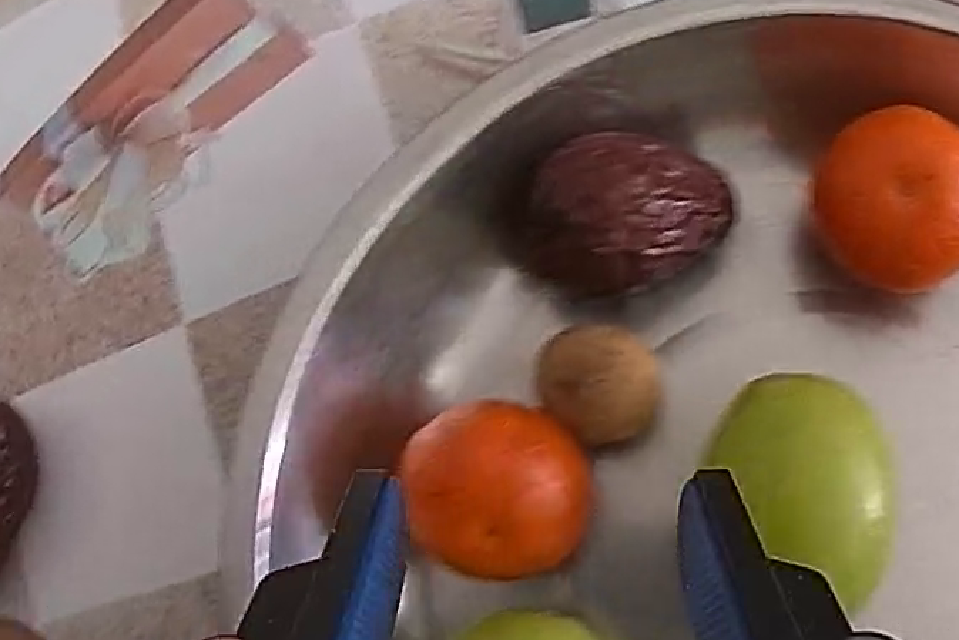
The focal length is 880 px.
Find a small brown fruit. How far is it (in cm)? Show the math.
Pixel: (597, 375)
Edges: (554, 336), (646, 428)
Span in the image = √((646 - 554)² + (428 - 336)²) = 130 px
Physical span ≈ 2.6 cm
Distance from the camera = focal length · physical span / span in the image = 880 · 2.6 / 130 = 17.6 cm
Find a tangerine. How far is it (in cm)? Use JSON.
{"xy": [906, 188], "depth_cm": 16.2}
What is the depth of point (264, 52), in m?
0.225
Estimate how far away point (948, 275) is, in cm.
16.8
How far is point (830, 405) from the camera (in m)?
0.151
